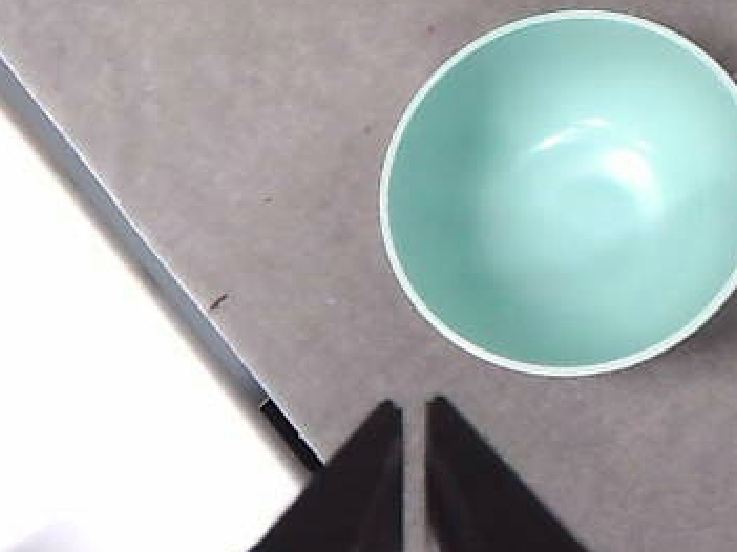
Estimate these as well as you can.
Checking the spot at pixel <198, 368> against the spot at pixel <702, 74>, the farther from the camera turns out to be the spot at pixel <198, 368>.
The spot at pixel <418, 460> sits 344 mm from the camera.
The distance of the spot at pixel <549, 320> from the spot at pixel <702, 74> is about 95 mm.
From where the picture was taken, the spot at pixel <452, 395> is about 346 mm away.
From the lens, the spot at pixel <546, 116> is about 340 mm away.
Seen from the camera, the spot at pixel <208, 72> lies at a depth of 414 mm.
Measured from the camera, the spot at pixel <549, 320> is 320 mm away.
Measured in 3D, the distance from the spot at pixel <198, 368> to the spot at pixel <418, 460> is 98 mm.
